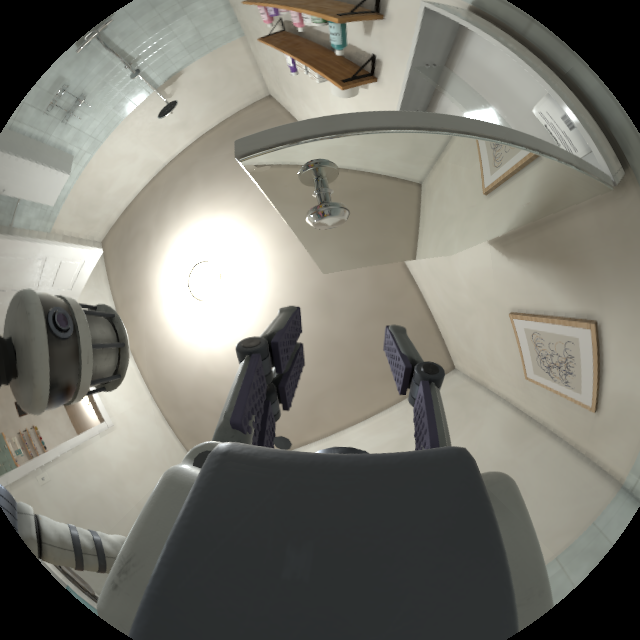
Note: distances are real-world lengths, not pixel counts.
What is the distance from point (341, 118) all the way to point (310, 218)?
0.256ft

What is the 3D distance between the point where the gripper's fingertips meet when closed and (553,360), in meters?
0.784

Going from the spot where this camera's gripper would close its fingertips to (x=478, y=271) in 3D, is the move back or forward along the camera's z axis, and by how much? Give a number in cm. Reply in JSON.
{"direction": "forward", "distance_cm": 57.2}

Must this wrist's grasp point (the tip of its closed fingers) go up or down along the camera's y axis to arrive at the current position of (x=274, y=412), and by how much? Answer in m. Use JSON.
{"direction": "down", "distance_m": 0.029}

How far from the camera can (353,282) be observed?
1526mm

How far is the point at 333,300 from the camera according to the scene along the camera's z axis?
1.550 meters

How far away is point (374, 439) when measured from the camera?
1.291 meters

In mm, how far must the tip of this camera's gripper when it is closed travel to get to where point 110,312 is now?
366

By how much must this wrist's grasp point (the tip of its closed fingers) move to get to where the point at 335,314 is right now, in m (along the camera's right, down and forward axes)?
(0.094, -0.057, 1.425)

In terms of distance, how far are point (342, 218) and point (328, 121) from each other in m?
0.074

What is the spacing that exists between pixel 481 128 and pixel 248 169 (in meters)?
0.155

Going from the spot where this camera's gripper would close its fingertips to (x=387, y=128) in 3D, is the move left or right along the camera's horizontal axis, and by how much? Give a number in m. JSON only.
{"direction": "right", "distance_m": 0.024}

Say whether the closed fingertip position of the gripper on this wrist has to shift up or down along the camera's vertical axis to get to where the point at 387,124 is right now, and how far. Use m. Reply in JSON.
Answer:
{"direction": "up", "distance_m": 0.127}

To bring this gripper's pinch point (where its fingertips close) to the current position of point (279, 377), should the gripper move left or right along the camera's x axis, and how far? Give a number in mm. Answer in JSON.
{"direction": "left", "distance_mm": 36}

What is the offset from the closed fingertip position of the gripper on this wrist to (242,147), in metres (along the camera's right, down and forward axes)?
(-0.058, -0.117, -0.035)

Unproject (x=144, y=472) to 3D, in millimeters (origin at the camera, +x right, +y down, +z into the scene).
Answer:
(-1575, 1368, 1219)

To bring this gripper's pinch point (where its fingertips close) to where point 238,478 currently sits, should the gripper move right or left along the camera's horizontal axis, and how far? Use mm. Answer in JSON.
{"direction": "left", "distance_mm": 22}

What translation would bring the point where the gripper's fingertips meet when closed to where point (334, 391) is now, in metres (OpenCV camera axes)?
(0.094, 0.514, 1.471)

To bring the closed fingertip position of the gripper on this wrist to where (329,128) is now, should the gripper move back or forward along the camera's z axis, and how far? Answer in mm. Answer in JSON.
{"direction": "back", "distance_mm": 41}

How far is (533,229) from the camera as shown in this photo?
34.5 centimetres
